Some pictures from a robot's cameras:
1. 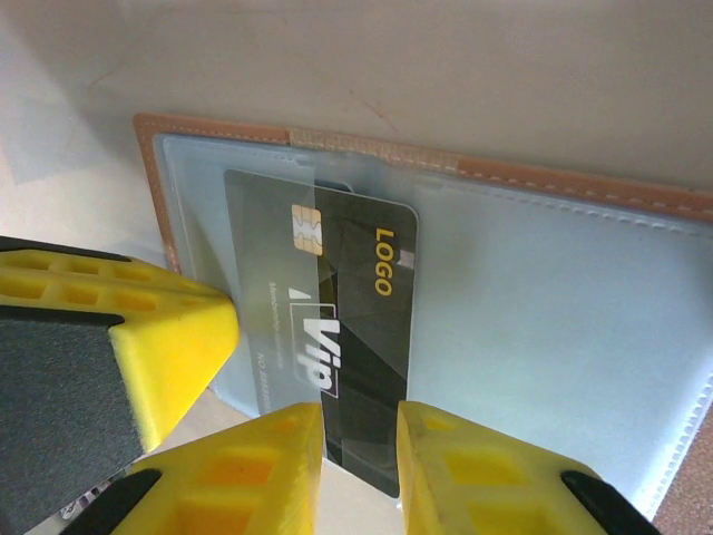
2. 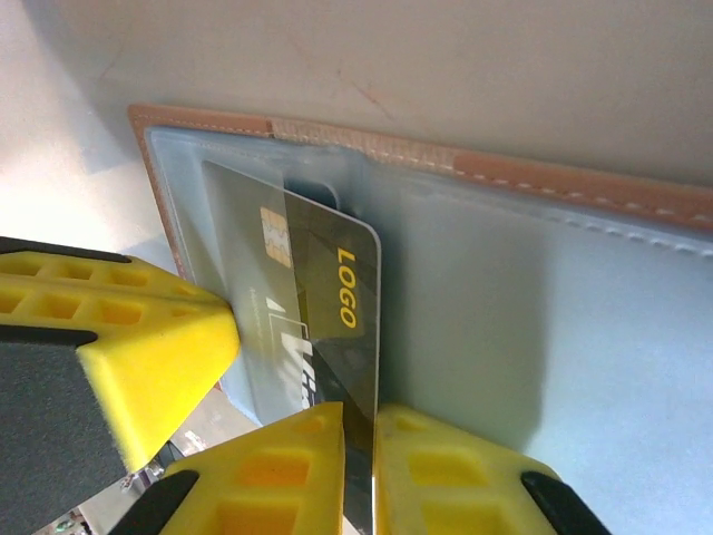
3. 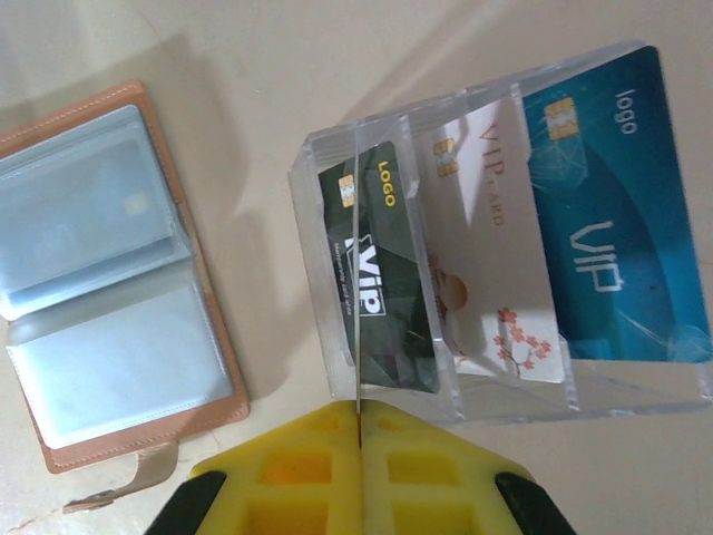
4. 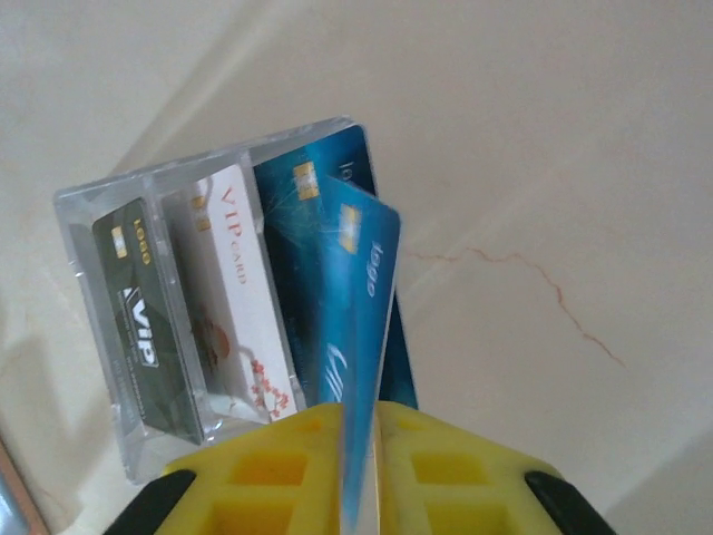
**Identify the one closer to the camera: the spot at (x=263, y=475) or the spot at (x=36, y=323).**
The spot at (x=263, y=475)

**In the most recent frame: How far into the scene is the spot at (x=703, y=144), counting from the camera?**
191 millimeters

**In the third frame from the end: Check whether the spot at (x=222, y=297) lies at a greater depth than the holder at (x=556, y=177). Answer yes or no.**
Yes

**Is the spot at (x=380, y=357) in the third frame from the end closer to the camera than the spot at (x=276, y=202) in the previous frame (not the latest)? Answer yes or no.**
Yes

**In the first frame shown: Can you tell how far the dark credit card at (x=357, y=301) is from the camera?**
101 millimeters

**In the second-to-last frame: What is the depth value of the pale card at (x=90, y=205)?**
191 millimeters

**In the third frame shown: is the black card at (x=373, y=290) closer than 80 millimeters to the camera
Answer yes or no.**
No

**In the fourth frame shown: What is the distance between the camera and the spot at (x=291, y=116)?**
184 millimeters

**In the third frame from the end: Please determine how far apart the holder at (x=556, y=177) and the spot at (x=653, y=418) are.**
34 millimeters

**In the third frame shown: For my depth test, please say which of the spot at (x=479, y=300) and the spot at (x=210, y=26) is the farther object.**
The spot at (x=210, y=26)

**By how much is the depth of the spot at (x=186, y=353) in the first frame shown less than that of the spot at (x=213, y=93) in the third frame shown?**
82 millimeters

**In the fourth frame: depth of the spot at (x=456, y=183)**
189 millimeters

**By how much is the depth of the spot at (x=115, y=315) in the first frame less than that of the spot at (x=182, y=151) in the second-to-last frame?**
98 millimeters

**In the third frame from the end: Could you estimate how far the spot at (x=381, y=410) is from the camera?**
85 millimeters

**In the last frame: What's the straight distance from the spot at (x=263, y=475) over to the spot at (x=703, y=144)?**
225 millimeters

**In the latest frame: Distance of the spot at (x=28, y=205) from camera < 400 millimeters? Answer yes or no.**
Yes

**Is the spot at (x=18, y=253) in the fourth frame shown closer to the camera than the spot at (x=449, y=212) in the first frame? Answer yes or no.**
No

